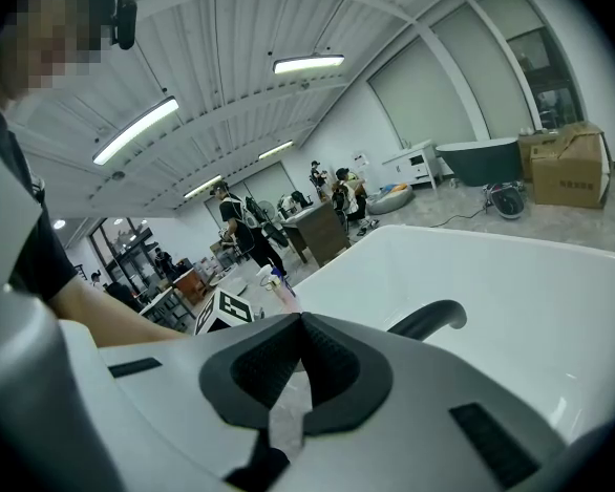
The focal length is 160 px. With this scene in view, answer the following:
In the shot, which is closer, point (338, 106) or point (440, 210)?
point (440, 210)

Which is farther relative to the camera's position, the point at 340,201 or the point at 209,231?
the point at 209,231

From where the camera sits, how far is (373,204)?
106.12 inches

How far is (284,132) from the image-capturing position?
3903 millimetres

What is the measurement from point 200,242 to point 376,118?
19.152 feet

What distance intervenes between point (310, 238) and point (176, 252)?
16.343 ft

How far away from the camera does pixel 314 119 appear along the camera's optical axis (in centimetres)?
393.3

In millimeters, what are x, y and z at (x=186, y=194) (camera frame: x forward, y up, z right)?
(3576, 1365, -3287)

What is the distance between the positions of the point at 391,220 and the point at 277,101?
10.274 ft

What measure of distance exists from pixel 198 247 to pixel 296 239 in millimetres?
3935

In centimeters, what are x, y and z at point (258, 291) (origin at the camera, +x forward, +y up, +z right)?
(242.1, -71.7, -76.6)

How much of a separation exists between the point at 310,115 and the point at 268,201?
285.8 cm

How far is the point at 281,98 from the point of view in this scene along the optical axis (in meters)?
2.143

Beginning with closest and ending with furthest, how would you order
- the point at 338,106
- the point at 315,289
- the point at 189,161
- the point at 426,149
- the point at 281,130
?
1. the point at 315,289
2. the point at 426,149
3. the point at 189,161
4. the point at 338,106
5. the point at 281,130

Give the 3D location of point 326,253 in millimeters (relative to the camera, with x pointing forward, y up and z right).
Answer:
(1764, -82, 216)

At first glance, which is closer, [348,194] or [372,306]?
[372,306]

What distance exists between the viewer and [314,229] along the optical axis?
166.5 centimetres

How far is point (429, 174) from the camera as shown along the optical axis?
2.255 meters

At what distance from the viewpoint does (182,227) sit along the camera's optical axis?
4209mm

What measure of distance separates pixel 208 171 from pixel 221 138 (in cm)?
131.8

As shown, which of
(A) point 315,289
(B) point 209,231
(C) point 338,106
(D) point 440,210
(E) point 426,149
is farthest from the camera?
(B) point 209,231

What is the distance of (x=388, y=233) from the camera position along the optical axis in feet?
2.921

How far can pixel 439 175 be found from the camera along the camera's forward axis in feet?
7.751
